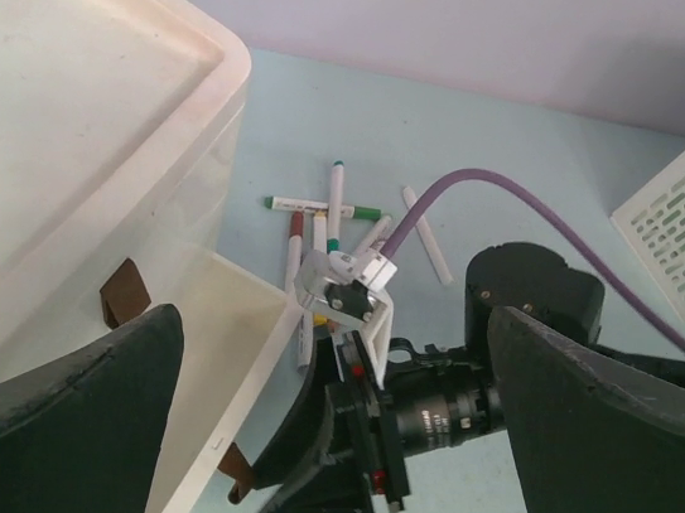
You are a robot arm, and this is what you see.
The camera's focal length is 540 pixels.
Q: How much more depth does the point at 487,4 have than the point at 544,432?
A: 0.547 metres
Q: Report the depth value at the point at 410,329.
A: 0.521 metres
Q: Could you check if the point at 281,231 is closer to the camera than 0.3 metres?
A: no
Q: Depth of the point at 496,221 from the viewer?
A: 0.637 metres
Q: Distance between the point at 544,432 and the point at 410,329 please
A: 0.413 metres
Q: what is distance of the point at 389,53 to the camera
A: 0.703 metres
